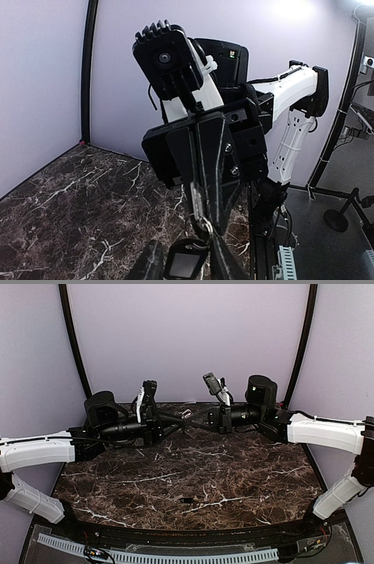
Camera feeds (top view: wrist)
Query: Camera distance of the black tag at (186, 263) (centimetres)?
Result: 9.3 cm
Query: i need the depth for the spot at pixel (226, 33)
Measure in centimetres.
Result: 59.4 cm
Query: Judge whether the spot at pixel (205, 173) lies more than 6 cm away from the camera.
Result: yes
